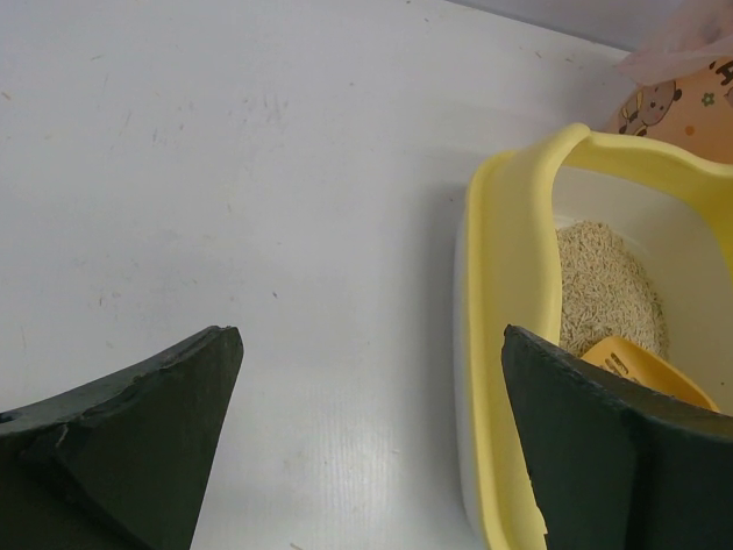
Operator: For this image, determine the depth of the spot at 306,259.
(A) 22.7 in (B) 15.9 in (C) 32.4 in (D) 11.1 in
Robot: (B)
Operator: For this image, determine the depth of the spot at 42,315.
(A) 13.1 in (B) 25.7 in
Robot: (A)
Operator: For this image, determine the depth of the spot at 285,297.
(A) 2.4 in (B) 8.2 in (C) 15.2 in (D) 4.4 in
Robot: (C)
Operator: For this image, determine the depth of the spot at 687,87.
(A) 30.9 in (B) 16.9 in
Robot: (B)
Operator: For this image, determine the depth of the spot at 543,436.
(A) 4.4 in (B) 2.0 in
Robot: (A)
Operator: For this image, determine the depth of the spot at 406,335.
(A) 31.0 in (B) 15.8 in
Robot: (B)
